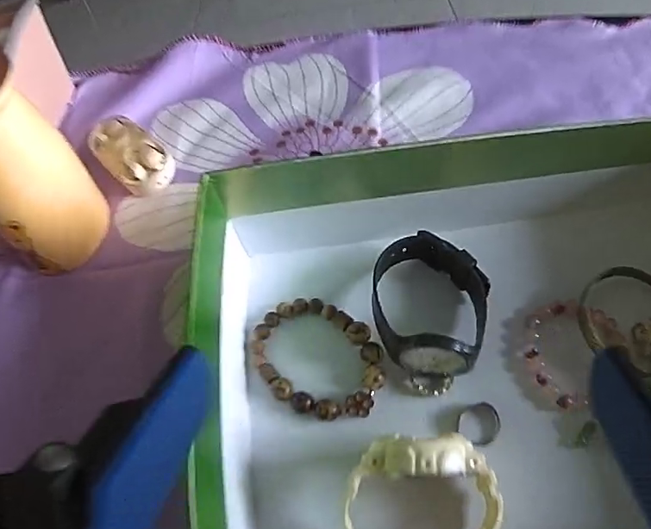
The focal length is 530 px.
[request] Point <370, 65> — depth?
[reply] 361 millimeters.
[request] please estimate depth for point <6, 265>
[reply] 317 millimeters.
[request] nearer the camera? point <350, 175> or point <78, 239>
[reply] Point <350, 175>.
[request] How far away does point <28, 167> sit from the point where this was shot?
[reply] 250 millimeters.
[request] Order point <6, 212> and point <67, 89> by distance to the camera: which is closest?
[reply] Point <6, 212>.
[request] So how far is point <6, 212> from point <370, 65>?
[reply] 263 millimeters.
